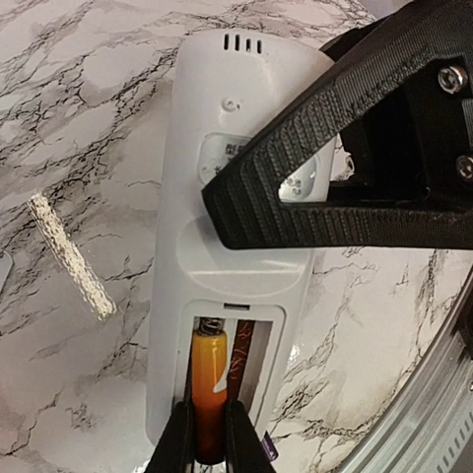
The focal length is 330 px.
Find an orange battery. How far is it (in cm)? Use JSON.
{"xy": [210, 385], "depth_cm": 8.9}
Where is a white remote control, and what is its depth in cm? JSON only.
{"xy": [220, 247], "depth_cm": 7.9}
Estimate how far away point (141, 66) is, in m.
0.230
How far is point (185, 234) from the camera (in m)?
0.079
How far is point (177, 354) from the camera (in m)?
0.089
